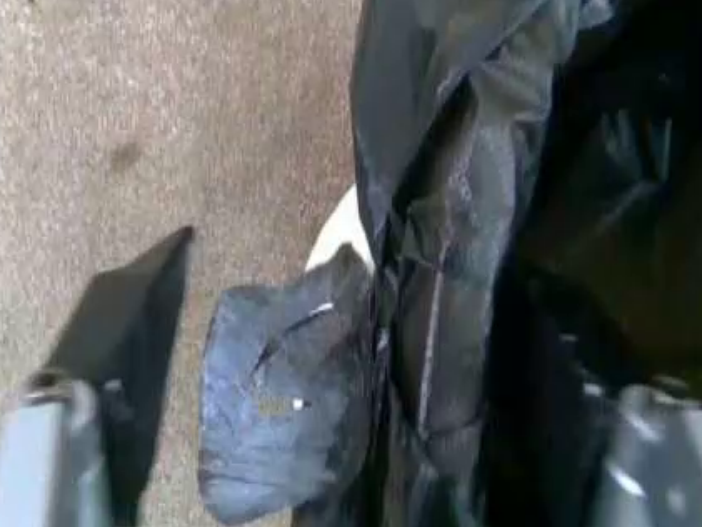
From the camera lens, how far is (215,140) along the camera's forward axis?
1.099ft

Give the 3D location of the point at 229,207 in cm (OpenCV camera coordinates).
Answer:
(-7.7, -2.6, 33.6)

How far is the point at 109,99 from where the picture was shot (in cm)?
31.6

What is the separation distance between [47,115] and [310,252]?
17.3 cm

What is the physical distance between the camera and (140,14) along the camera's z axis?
1.063 feet

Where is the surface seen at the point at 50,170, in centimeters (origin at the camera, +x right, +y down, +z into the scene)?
(-17.9, -4.2, 30.3)

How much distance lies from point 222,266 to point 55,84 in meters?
0.130

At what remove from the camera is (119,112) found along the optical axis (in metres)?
0.317

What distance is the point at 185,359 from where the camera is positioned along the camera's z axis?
32.4 cm

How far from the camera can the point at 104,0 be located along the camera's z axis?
0.318 m

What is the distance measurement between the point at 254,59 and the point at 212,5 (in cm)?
3.6

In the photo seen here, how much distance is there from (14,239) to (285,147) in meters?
0.170

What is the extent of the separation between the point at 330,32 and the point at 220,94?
0.081 m

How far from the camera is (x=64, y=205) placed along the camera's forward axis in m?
0.305

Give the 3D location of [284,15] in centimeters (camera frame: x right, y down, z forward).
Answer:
(-4.4, -12.1, 35.2)

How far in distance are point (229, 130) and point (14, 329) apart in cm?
15.7

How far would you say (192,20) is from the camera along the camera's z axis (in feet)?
1.095

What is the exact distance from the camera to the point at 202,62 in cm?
33.5
